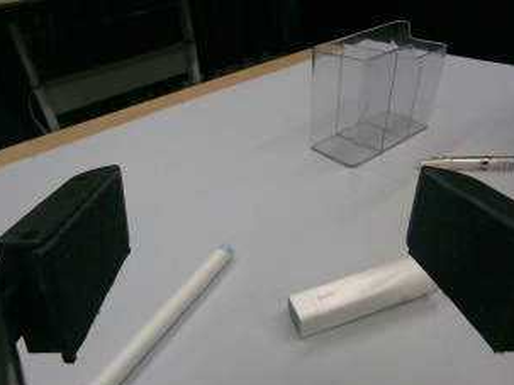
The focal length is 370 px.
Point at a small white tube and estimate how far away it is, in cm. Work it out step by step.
Pixel: (343, 301)
Endpoints: (354, 274), (367, 315)
Span in pixels = √((367 - 354)² + (315 - 274)²) = 43 px
Actual span ≈ 2.4 cm
Depth = focal length · actual span / span in pixels = 370 · 2.4 / 43 = 20.7 cm
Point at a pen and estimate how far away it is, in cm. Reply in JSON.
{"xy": [465, 163], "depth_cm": 33.6}
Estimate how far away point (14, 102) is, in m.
1.686
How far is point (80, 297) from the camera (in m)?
0.078
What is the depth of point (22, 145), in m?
0.502
